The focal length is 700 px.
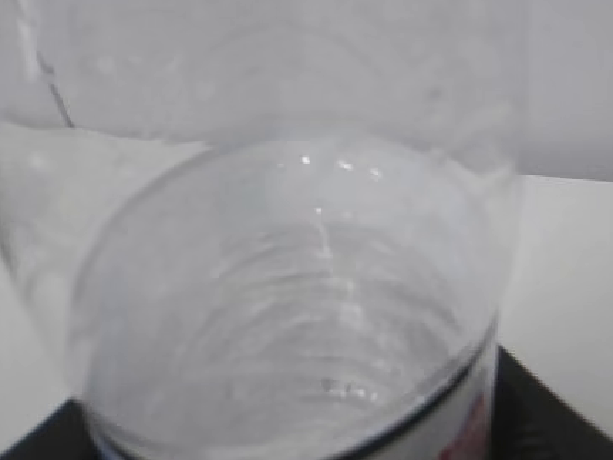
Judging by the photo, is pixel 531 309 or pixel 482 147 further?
pixel 482 147

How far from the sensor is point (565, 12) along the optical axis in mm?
327

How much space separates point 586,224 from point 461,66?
0.096 m

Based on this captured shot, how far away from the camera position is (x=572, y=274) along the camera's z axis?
29.9cm

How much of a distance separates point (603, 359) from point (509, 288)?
0.052 metres

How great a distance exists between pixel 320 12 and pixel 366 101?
0.046 meters

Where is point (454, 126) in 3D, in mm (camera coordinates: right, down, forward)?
(73, -51, 345)

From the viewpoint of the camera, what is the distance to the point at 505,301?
0.294 m

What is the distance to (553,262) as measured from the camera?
0.307 m

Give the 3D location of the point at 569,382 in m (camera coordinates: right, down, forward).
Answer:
(0.095, 0.055, 0.253)

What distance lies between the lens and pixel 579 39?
33.1cm

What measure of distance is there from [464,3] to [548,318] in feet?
0.503

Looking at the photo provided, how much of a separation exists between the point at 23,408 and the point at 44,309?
53 millimetres

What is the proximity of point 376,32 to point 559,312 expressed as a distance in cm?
15.1

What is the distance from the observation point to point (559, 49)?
1.108ft

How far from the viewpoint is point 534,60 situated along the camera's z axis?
0.347 m

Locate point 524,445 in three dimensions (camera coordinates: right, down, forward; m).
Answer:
(0.027, 0.027, 0.087)

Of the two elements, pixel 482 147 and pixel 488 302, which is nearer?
pixel 488 302

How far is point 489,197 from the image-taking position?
0.345 metres

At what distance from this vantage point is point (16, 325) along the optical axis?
0.349m
